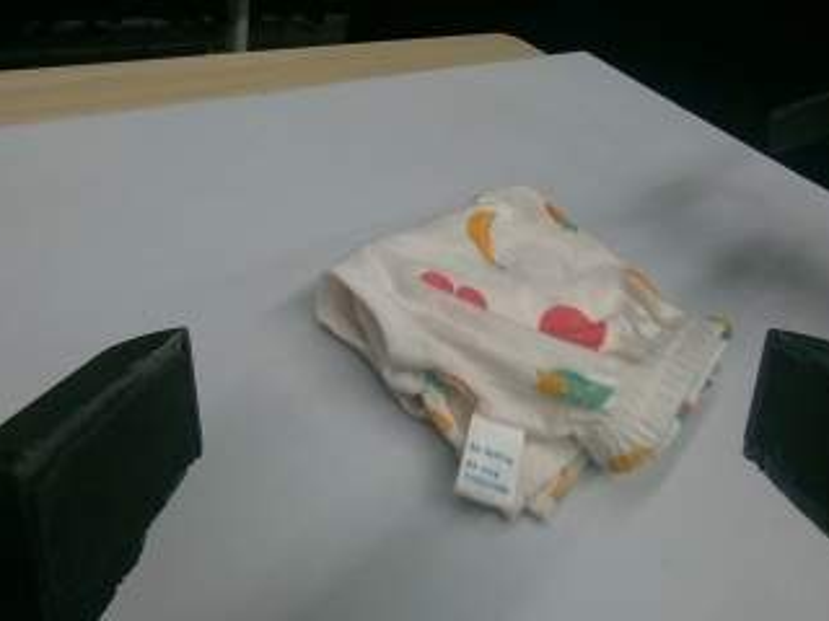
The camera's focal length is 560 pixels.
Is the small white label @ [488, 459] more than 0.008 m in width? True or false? True.
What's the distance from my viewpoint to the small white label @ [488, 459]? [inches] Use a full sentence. Along the camera's viewing axis, the small white label @ [488, 459] is 7.5 in out.
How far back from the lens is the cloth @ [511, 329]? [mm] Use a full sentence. From where the picture was taken, the cloth @ [511, 329] is about 214 mm away.
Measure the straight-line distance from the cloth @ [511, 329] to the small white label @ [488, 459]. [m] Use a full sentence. The distance separating the cloth @ [511, 329] and the small white label @ [488, 459] is roughly 0.050 m.
